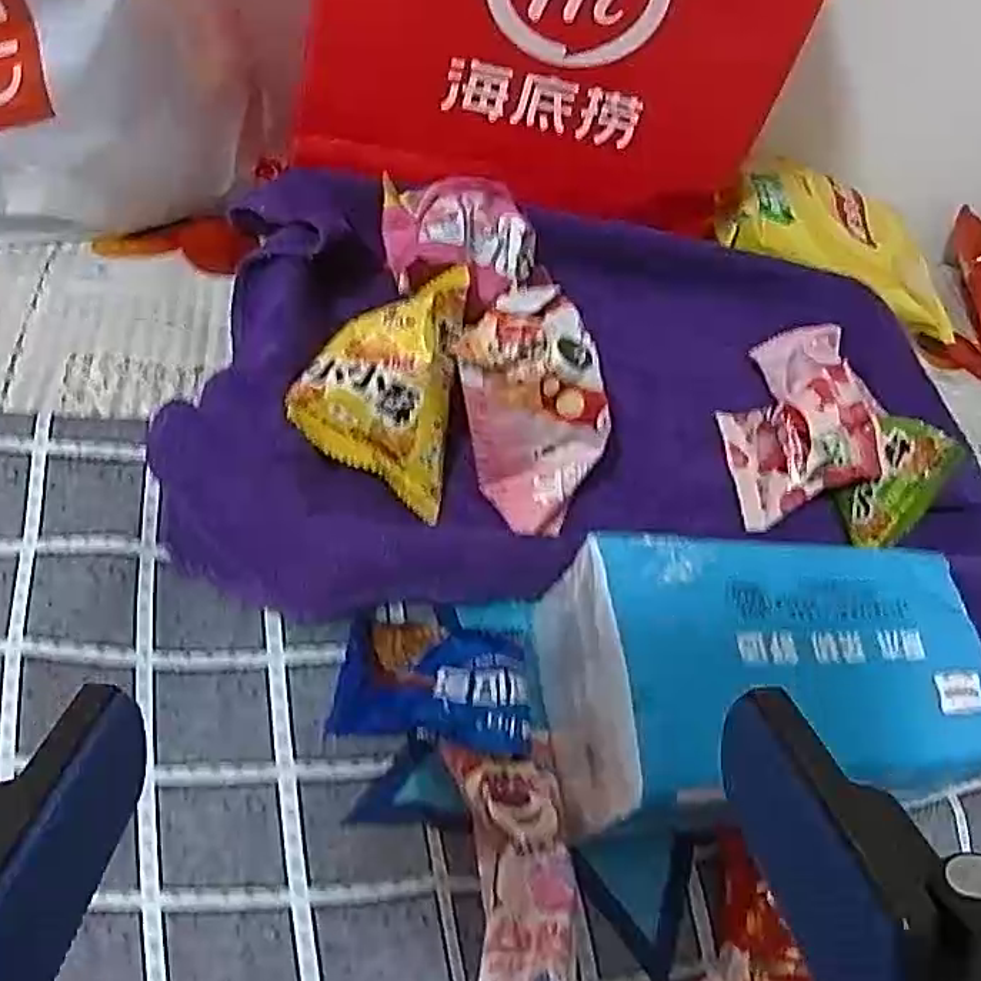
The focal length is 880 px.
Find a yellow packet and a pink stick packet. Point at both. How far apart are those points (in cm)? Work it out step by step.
Yellow packet: at (386, 394), depth ≈ 30.4 cm
Pink stick packet: at (533, 960), depth ≈ 20.7 cm
Difference across the image ≈ 16.2 cm
Depth difference = 30.4 - 20.7 = 9.7 cm
Straight-line distance = sqrt(difference across the image^2 + depth difference^2) = sqrt(16.2^2 + 9.7^2) = 18.9 cm
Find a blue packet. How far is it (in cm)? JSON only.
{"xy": [449, 681], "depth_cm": 25.8}
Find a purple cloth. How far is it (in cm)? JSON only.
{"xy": [664, 344], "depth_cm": 42.3}
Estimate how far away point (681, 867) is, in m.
0.256
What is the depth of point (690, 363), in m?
0.419
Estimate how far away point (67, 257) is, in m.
0.377
